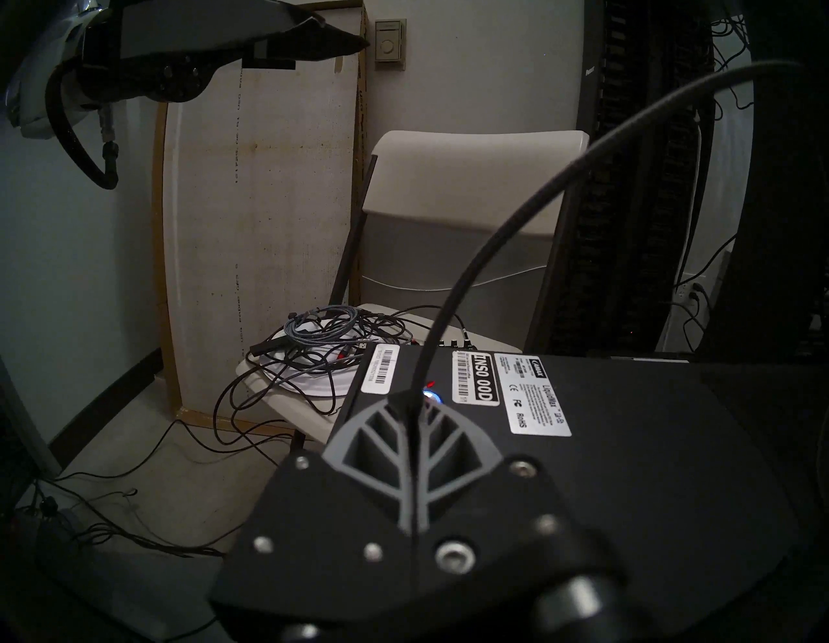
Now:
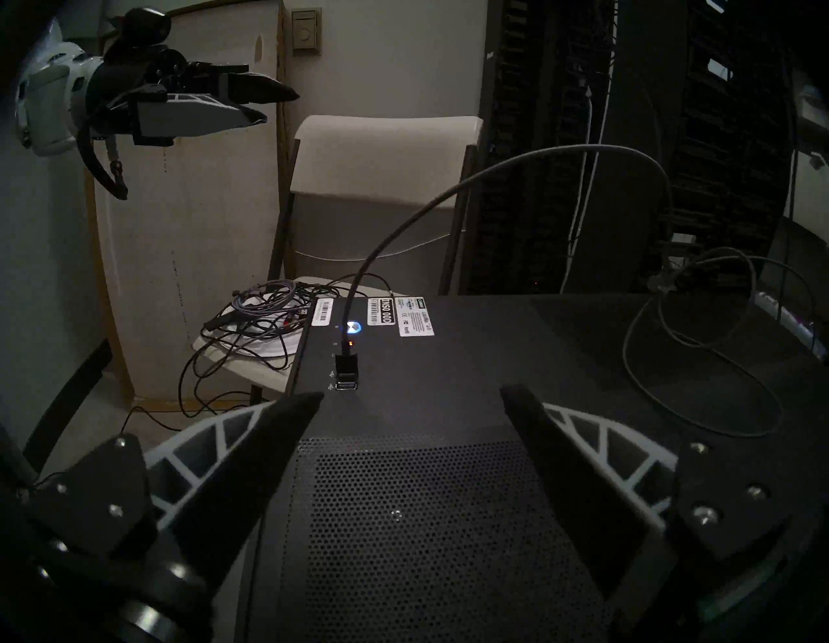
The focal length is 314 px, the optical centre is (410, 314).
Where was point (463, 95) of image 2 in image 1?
[556, 116]
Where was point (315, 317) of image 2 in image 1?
[370, 375]
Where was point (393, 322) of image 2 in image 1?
[496, 400]
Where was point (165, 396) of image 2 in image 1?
[211, 411]
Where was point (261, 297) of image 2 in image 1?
[318, 323]
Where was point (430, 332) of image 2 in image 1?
[564, 429]
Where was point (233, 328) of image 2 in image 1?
[281, 356]
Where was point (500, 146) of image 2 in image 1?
[598, 171]
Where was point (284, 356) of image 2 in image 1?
[332, 397]
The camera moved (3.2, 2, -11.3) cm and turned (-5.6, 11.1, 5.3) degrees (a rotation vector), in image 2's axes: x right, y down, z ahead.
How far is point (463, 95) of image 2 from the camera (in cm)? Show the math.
In image 1: (556, 116)
Lens distortion: too large to triangulate
Depth: about 92.6 cm
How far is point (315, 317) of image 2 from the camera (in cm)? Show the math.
In image 1: (370, 375)
Lens distortion: small
Corrected for the turn = (370, 375) rotated by (5.6, -11.1, -5.3) degrees = (312, 352)
Shift in y = 352 - 317 = 35 px
Pixels from centre = 352 - 314 = 38 px
Depth = (focal length * move down - pixels from centre * move ahead) / shift = (314 * 2 - 38 * (-11.3)) / 35 = (628 - (-429.4)) / 35 = 1057.4 / 35 = 30.2 cm
